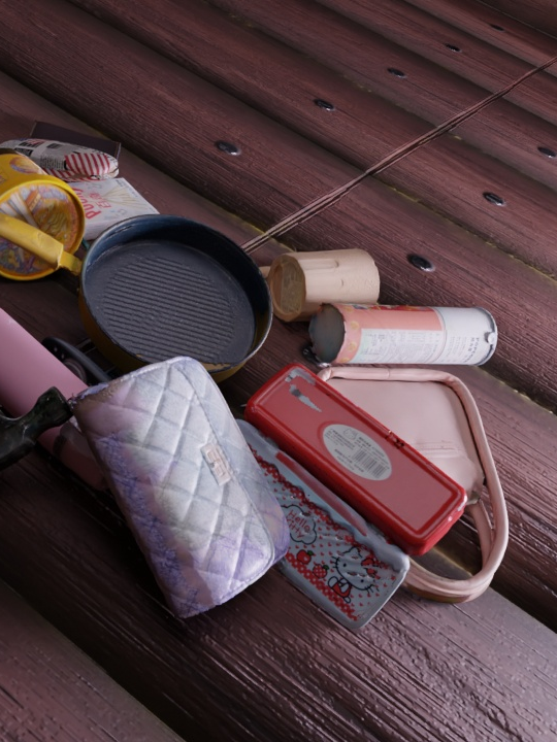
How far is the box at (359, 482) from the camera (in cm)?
81.3
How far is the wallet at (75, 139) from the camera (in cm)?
126.1
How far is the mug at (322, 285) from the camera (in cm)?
112.3
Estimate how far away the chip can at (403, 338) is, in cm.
108.7
